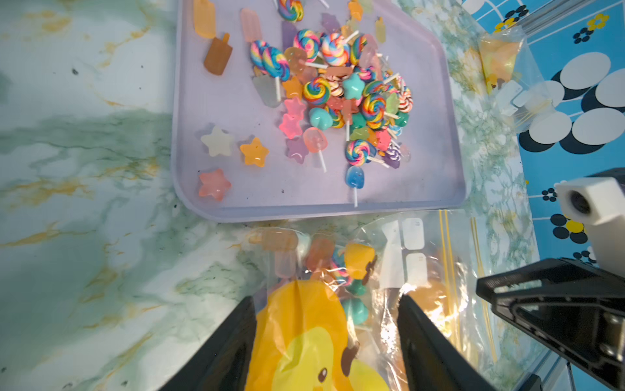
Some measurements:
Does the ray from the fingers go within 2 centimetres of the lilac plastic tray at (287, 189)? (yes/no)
no

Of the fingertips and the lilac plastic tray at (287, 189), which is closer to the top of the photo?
the lilac plastic tray at (287, 189)

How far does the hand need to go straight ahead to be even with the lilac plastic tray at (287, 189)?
~10.7 centimetres

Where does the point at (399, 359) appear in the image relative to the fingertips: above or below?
below

